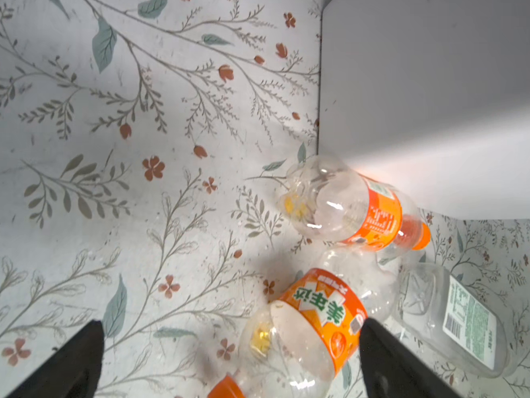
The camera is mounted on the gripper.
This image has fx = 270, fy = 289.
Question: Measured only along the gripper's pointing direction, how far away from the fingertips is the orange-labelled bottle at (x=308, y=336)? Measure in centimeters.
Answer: 4.9 cm

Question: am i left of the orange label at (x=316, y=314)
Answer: Yes

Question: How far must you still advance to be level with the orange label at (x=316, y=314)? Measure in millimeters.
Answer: 59 mm

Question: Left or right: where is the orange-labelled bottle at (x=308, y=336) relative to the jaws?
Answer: Right

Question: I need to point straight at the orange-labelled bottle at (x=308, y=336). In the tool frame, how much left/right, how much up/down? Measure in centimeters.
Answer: Right by 5.0 cm, down by 7.0 cm

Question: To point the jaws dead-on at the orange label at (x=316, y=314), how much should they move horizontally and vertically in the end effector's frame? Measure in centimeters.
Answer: Right by 5.8 cm, down by 6.4 cm

